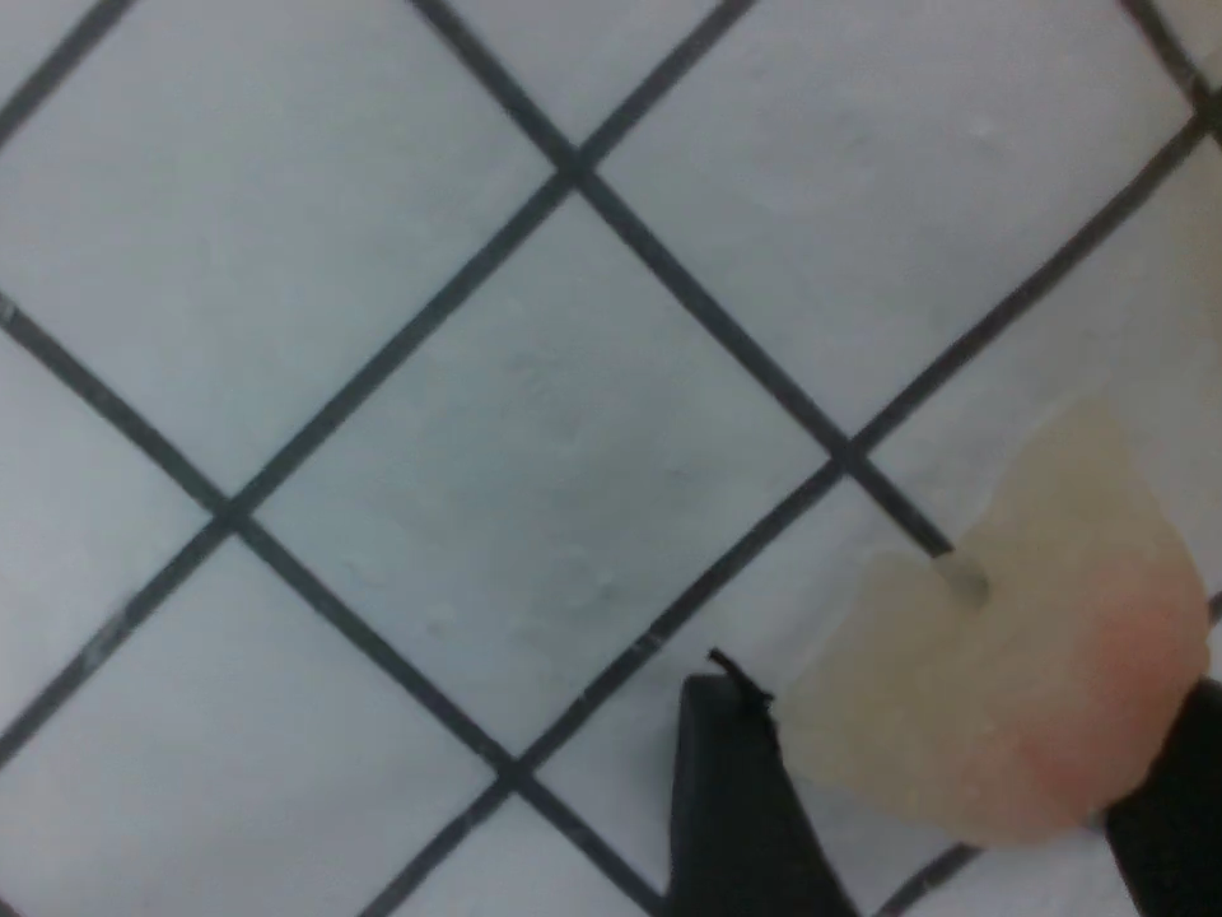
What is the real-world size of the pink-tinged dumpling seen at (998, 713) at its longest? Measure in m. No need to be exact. 0.04 m.
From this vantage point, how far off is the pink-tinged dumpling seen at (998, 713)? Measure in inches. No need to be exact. 5 in.
